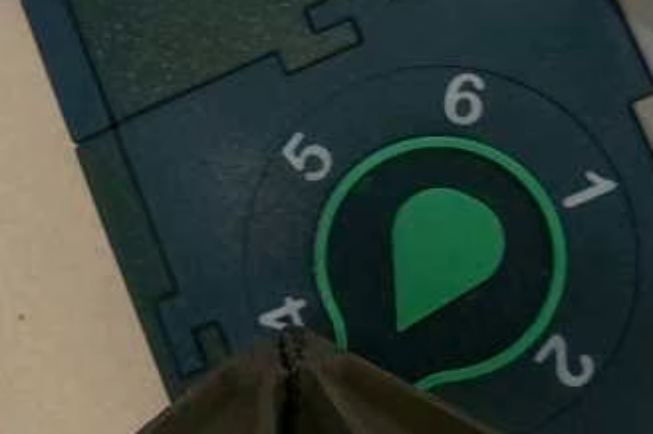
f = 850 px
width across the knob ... 0.041 m
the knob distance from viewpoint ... 0.140 m
